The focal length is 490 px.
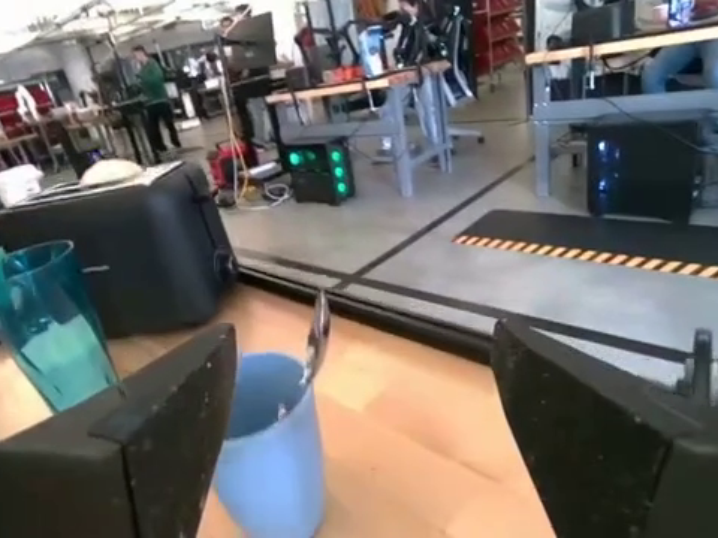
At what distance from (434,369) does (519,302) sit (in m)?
1.721

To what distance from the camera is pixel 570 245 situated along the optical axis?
7.891 ft

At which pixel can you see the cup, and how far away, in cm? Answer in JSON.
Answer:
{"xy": [277, 435], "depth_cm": 24.1}

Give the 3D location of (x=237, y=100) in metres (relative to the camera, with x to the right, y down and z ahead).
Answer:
(-1.072, -1.476, 4.155)

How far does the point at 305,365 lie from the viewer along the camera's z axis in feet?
0.859

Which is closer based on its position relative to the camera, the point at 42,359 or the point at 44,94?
the point at 42,359

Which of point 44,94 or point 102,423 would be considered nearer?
point 102,423

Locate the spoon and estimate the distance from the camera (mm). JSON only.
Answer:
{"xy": [317, 336], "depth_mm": 256}

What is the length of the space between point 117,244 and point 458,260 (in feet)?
6.899

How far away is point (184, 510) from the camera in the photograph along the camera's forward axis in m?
0.073

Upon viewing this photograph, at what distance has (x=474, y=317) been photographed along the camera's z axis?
198.2 centimetres

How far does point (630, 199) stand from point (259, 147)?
3065mm

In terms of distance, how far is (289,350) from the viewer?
0.482 m

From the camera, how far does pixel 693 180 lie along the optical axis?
2365 mm

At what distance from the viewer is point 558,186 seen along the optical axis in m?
3.156

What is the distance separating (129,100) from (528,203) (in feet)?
12.755

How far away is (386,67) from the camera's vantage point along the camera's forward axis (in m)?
3.334

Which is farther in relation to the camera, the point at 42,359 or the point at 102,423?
the point at 42,359

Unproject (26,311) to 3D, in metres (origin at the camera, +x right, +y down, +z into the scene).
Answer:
(-0.270, 0.035, 0.368)
